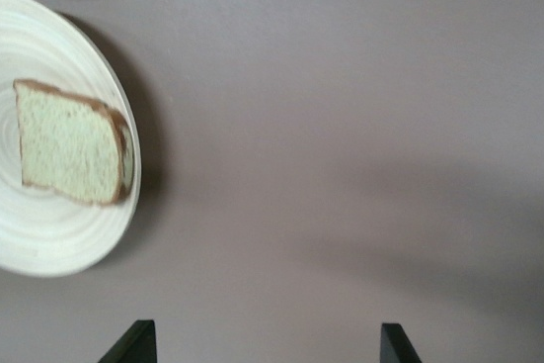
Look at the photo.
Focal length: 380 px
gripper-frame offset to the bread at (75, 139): 214 mm left; 86 mm up; 238 mm forward.
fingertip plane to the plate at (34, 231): 290 mm.
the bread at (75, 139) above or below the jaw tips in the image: Above.
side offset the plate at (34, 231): 300 mm left.
